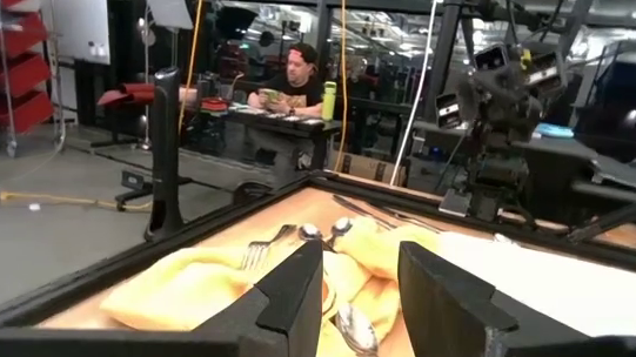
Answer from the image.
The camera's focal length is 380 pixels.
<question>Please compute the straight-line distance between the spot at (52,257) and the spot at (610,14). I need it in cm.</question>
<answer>451 cm.</answer>
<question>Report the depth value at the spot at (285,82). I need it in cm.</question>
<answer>315 cm.</answer>
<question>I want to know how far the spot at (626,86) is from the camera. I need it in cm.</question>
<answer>318 cm.</answer>
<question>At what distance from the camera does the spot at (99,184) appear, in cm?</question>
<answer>366 cm.</answer>
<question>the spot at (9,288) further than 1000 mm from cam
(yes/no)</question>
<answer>Yes.</answer>
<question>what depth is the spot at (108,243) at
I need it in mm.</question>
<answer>2574 mm.</answer>
